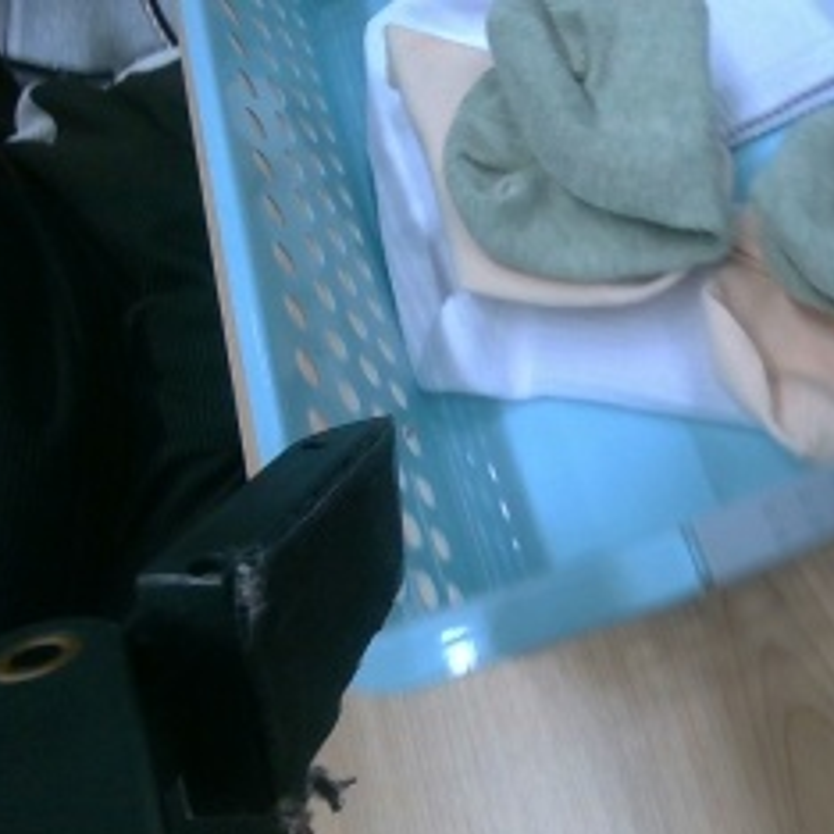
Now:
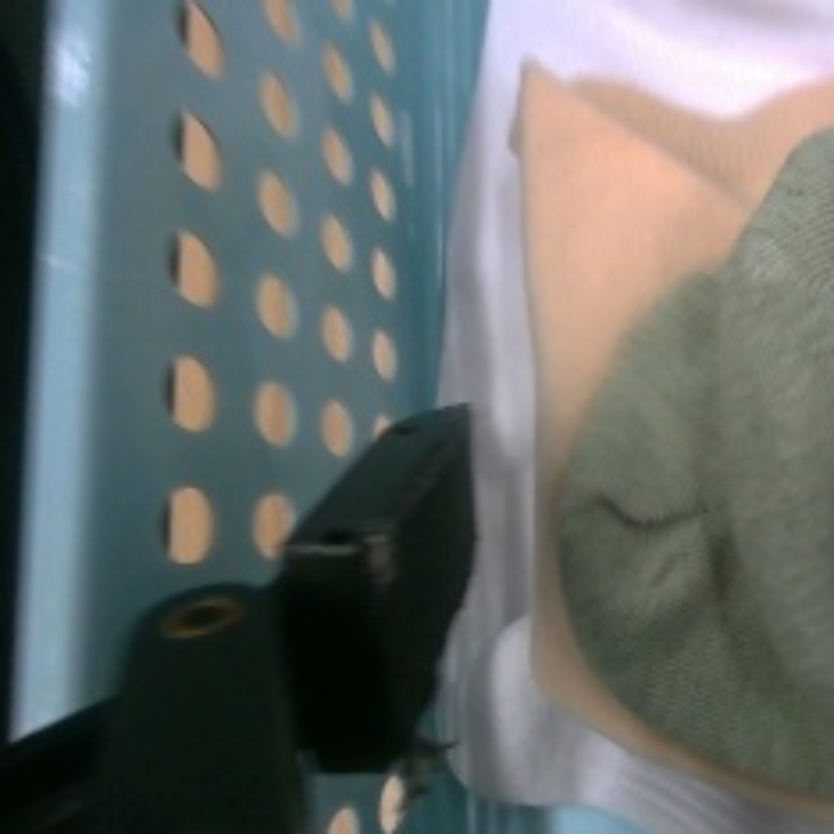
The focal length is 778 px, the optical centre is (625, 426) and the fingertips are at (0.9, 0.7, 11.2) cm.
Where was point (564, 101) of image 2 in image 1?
[408, 34]
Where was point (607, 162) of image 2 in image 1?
[434, 52]
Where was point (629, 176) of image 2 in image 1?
[445, 56]
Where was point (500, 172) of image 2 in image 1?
[387, 105]
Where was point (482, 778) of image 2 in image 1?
[448, 380]
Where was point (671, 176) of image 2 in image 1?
[463, 53]
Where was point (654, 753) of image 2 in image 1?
[533, 294]
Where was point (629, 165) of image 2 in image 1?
[444, 52]
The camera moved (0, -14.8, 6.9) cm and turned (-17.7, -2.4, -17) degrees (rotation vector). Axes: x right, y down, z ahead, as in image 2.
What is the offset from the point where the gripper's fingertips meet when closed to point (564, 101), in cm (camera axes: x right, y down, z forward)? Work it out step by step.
In image 1: (408, 34)
Lens distortion: small
Corrected for the turn = (408, 34) rotated by (17.7, 2.4, 17) degrees = (587, -388)
Disparity in y = -388 - 101 = -489 px
Pixels from centre = -388 - 426 = -814 px
Depth = (focal length × move down - pixels from centre × move ahead) / disparity = (778 × (-14.8) - (-814) × 6.9) / (-489) = (-11514.4 - (-5616.6)) / (-489) = -5897.8 / (-489) = 12.1 cm
Right of the camera = (x - centre x) × depth / focal length = (564 - 625) × 12.1 / 778 = -0.9 cm
Down from the camera = (y - centre y) × depth / focal length = (101 - 426) × 12.1 / 778 = -5.1 cm
From the fingertips = (right, down, depth) - fingertips = (-0.9, -5.1, 12.1) - (0.9, 0.7, 11.2) = (-1.8, -5.8, 0.9) cm
If I closed now, would that point be between the fingertips? no
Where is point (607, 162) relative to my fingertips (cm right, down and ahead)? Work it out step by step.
In image 1: (434, 52)
Lens distortion: small
Corrected for the turn = (434, 52) rotated by (17.7, 2.4, 17) degrees = (612, -351)
Disparity in y = -351 - 162 = -513 px
Pixels from centre = -351 - 426 = -777 px
Depth = (focal length × move down - pixels from centre × move ahead) / disparity = (778 × (-14.8) - (-777) × 6.9) / (-513) = (-11514.4 - (-5361.3)) / (-513) = -6153.1 / (-513) = 12.0 cm
Right of the camera = (x - centre x) × depth / focal length = (607 - 625) × 12.0 / 778 = -0.3 cm
Down from the camera = (y - centre y) × depth / focal length = (162 - 426) × 12.0 / 778 = -4.1 cm
From the fingertips = (right, down, depth) - fingertips = (-0.3, -4.1, 12.0) - (0.9, 0.7, 11.2) = (-1.2, -4.8, 0.8) cm
If I closed now, would that point be between the fingertips? no
